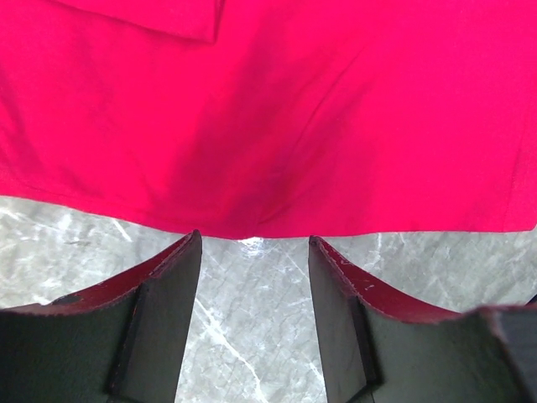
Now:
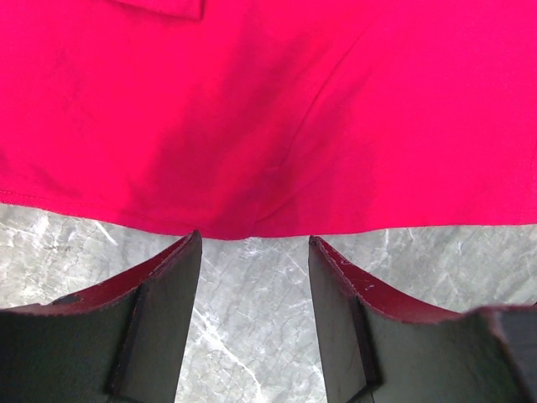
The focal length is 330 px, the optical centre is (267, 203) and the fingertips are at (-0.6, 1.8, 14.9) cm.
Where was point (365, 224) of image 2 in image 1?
[361, 227]
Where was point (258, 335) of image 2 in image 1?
[259, 331]
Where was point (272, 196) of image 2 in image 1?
[274, 200]
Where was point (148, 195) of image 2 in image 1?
[162, 196]
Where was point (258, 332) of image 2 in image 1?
[258, 329]
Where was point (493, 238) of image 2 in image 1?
[480, 244]
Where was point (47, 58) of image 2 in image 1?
[78, 71]
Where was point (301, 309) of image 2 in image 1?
[299, 307]
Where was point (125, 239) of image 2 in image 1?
[139, 236]
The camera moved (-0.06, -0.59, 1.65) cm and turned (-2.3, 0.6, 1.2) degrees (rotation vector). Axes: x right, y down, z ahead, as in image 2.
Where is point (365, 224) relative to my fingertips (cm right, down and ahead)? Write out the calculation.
In image 1: (361, 227)
Lens distortion: small
Corrected for the turn = (361, 227) rotated by (2.3, -0.6, -1.2) degrees = (357, 212)
Parallax in y = 212 - 224 = -12 px
Pixels from centre = 212 - 203 = 9 px
Depth = (focal length * move down - pixels from centre * move ahead) / parallax = (330 * (-0.59) - 9 * 1.65) / (-12) = (-194.7 - 14.85) / (-12) = -209.55 / (-12) = 17.5 cm
Right of the camera = (x - centre x) * depth / focal length = (365 - 267) * 17.5 / 330 = 5.2 cm
Down from the camera = (y - centre y) * depth / focal length = (224 - 203) * 17.5 / 330 = 1.1 cm
Offset = (right, down, depth) - fingertips = (5.2, 1.1, 17.5) - (-0.6, 1.8, 14.9) = (5.8, -0.7, 2.6) cm
Between the fingers? no
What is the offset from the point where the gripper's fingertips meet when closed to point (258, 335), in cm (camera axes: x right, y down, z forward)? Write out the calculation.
In image 1: (259, 331)
Lens distortion: small
Corrected for the turn = (259, 331) rotated by (2.3, -0.6, -1.2) degrees = (258, 316)
Parallax in y = 316 - 335 = -19 px
Pixels from centre = 316 - 203 = 113 px
Depth = (focal length * move down - pixels from centre * move ahead) / parallax = (330 * (-0.59) - 113 * 1.65) / (-19) = (-194.7 - 186.45) / (-19) = -381.15 / (-19) = 20.1 cm
Right of the camera = (x - centre x) * depth / focal length = (258 - 267) * 20.1 / 330 = -0.5 cm
Down from the camera = (y - centre y) * depth / focal length = (335 - 203) * 20.1 / 330 = 8.0 cm
Offset = (right, down, depth) - fingertips = (-0.5, 8.0, 20.1) - (-0.6, 1.8, 14.9) = (0.1, 6.2, 5.2) cm
Between the fingers? no
